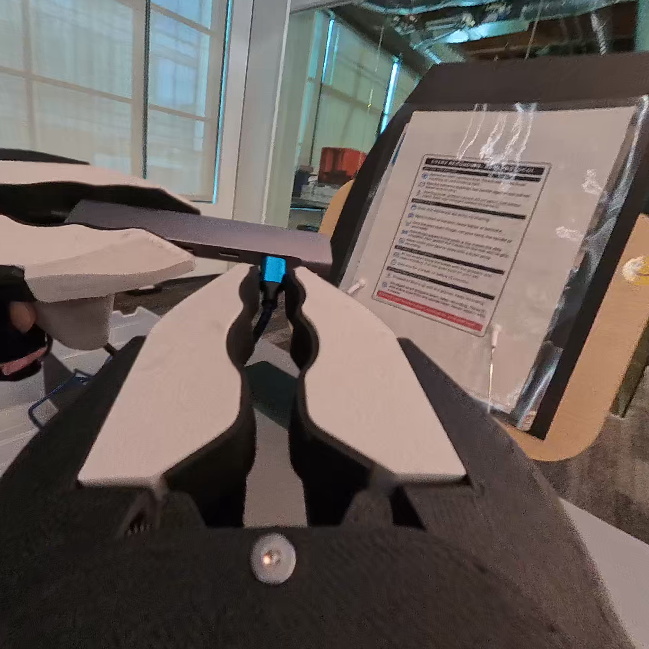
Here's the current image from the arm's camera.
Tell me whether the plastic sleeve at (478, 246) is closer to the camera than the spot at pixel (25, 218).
no

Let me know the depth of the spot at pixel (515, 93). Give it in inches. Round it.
18 in from the camera.

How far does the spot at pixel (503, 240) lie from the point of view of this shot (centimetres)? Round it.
Looks like 40 cm.

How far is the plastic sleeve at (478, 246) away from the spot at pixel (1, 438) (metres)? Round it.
Approximately 0.57 m.

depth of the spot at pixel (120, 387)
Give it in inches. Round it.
It's 3 in away.

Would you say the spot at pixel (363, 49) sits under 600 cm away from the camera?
yes

